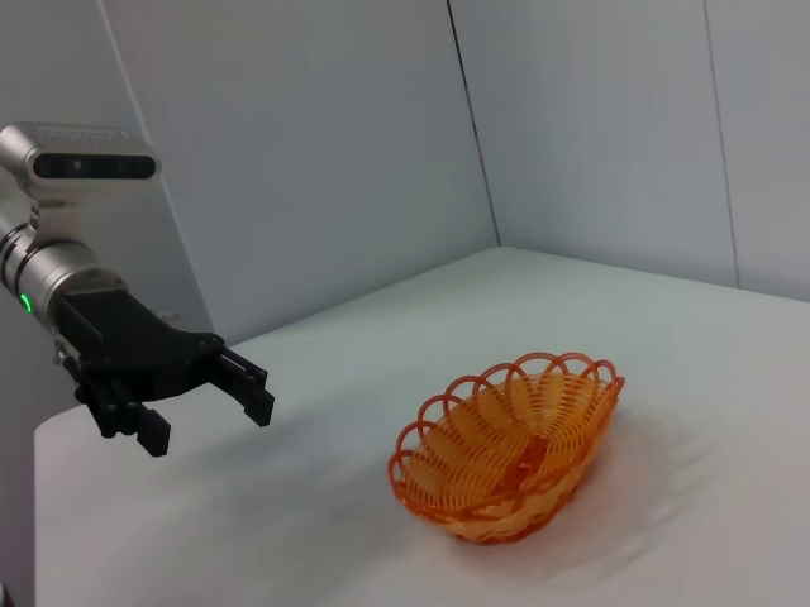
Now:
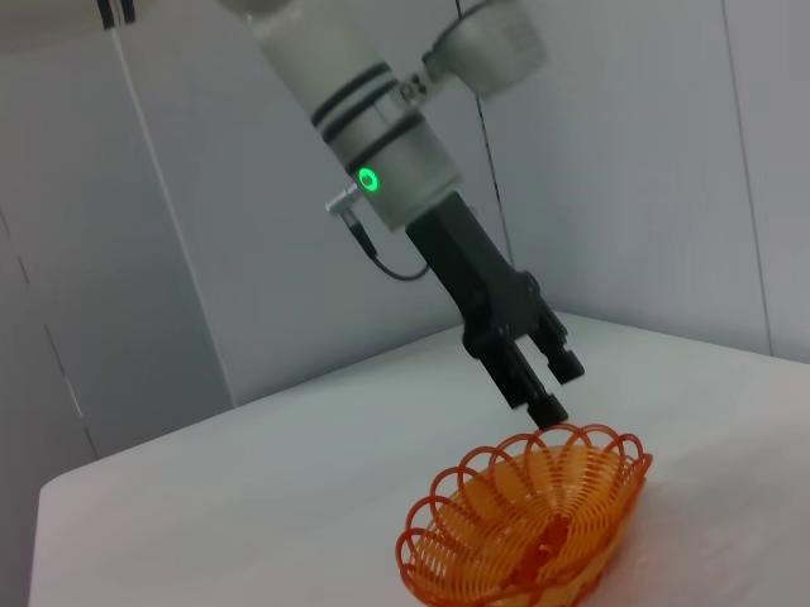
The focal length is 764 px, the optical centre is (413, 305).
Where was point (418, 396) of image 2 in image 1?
[404, 333]
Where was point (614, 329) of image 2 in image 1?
[592, 267]
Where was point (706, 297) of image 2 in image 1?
[680, 235]
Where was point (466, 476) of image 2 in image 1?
[451, 403]
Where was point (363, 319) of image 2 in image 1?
[350, 260]
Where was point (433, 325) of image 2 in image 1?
[418, 266]
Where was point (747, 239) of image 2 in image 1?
[719, 178]
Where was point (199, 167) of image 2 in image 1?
[184, 110]
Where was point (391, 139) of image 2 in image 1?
moved
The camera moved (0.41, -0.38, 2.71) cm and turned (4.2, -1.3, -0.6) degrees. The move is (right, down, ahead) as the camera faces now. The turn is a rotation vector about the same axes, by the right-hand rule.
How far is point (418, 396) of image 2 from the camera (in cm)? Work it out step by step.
Same point in image 1: (404, 333)
Lens distortion: small
With the camera's turn undone = (404, 333) rotated by (-4.2, 1.3, 0.6) degrees = (421, 389)
Disparity in y = 389 - 396 = -7 px, too small to triangulate
Depth by eye ≈ 76.1 cm
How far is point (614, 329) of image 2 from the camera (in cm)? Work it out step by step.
Same point in image 1: (592, 267)
Lens distortion: small
With the camera's turn undone = (592, 267) rotated by (-4.2, 1.3, 0.6) degrees = (610, 325)
Disparity in x = 610 - 614 = -4 px, too small to triangulate
Depth by eye ≈ 81.0 cm
